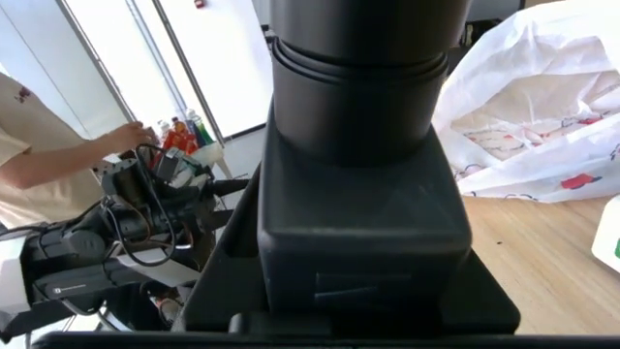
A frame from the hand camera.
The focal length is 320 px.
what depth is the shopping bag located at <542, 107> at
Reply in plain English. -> I'd estimate 463 mm.
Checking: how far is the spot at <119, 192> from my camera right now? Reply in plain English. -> Looks like 468 mm.
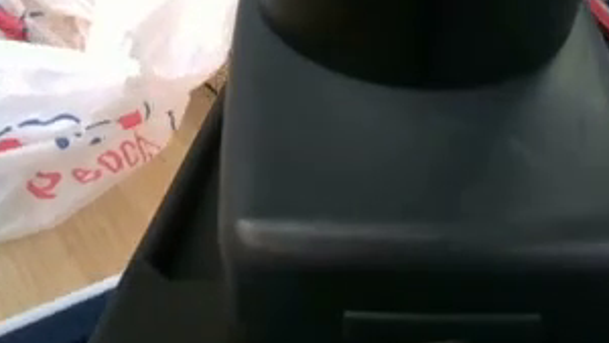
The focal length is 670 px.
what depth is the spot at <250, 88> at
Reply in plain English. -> I'd estimate 65 mm.
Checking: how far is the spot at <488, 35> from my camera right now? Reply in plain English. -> Looks like 61 mm.
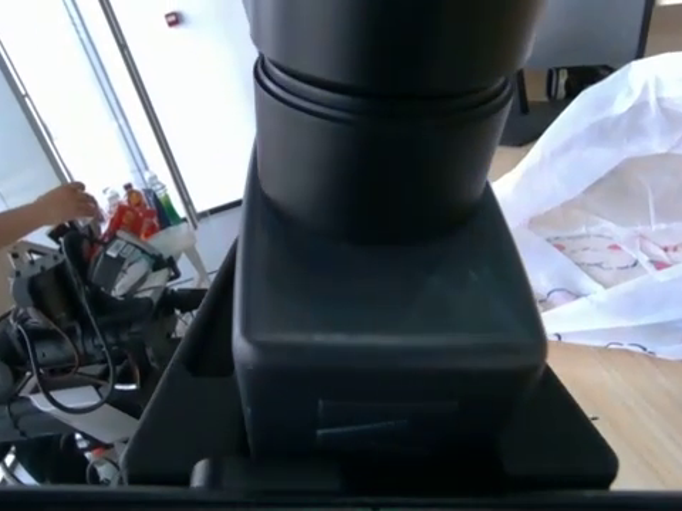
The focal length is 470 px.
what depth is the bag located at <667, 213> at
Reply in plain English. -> I'd estimate 469 mm.
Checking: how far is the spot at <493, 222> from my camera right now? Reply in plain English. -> Looks like 72 mm.
